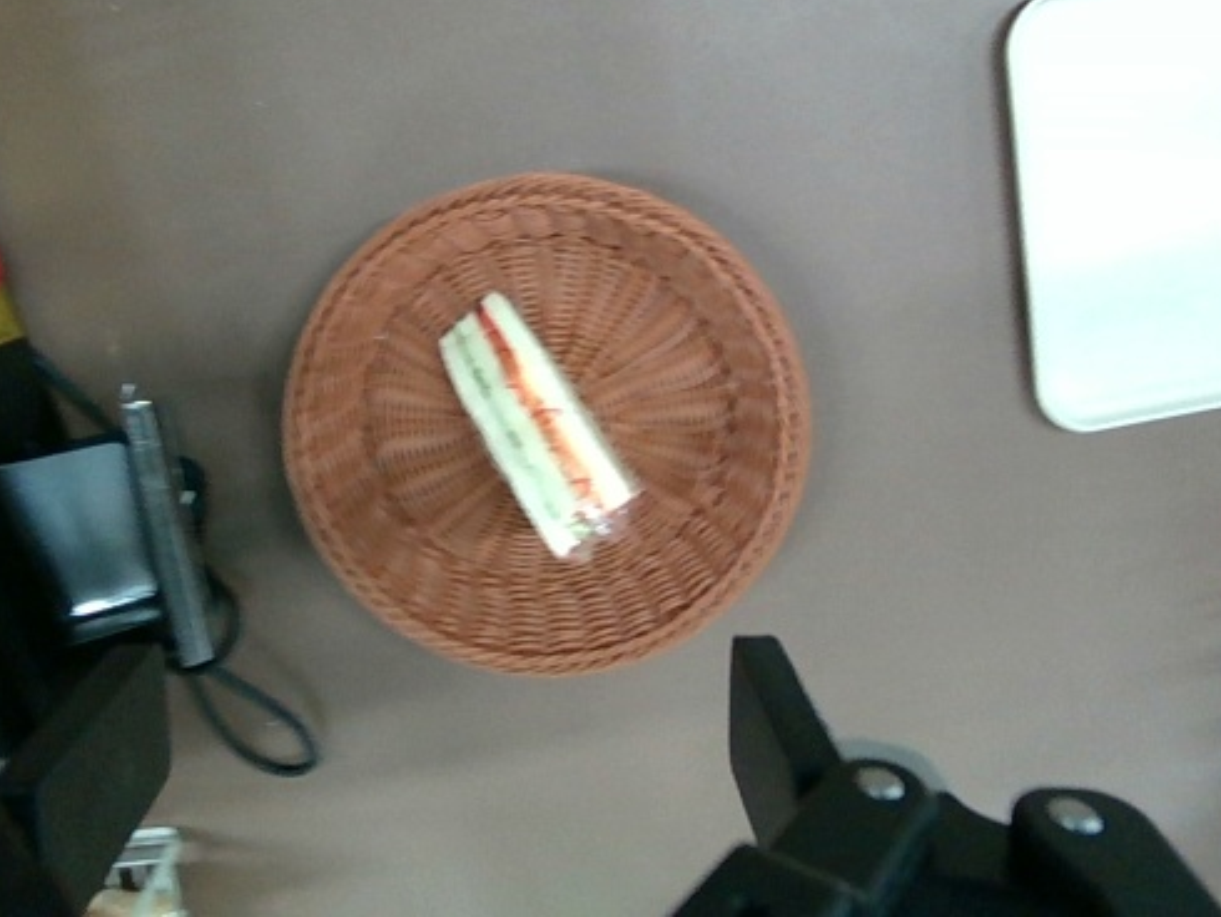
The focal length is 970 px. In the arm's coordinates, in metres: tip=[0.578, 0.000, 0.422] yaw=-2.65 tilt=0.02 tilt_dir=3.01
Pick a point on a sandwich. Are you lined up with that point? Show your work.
Sandwich: at (534, 424)
Where the gripper would land: (543, 299)
Offset right in the picture ≈ -0.005 m
Offset up in the picture ≈ -0.053 m
Picture right, in the arm's axes = (cos(yaw), sin(yaw)) = (cos(-2.65), sin(-2.65)) = (-0.882, -0.472)
Picture up, in the arm's axes = (-sin(yaw), cos(yaw)) = (0.472, -0.882)
Move = offset right × picture right + offset up × picture up = -0.005 × (-0.882, -0.472) + (-0.053) × (0.472, -0.882) = (-0.021, 0.049) m
New position = tip + move = (0.578, 0.000) + (-0.021, 0.049) = (0.557, 0.049) m
Distance to move = √((-0.021)² + 0.049²) = 0.053 m
Lined up (within 0.02 m)? 0.053 ≥ 0.02, so no
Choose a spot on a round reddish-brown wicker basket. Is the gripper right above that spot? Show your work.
Round reddish-brown wicker basket: at (372, 519)
Where the gripper would land: (543, 299)
Offset right in the picture ≈ -0.104 m
Offset up in the picture ≈ -0.129 m
Picture right, in the arm's axes = (cos(yaw), sin(yaw)) = (cos(-2.65), sin(-2.65)) = (-0.882, -0.472)
Picture up, in the arm's axes = (-sin(yaw), cos(yaw)) = (0.472, -0.882)
Move = offset right × picture right + offset up × picture up = -0.104 × (-0.882, -0.472) + (-0.129) × (0.472, -0.882) = (0.031, 0.163) m
New position = tip + move = (0.578, 0.000) + (0.031, 0.163) = (0.609, 0.163) m
Distance to move = √(0.031² + 0.163²) = 0.166 m
Lined up (within 0.02 m)? 0.166 ≥ 0.02, so no
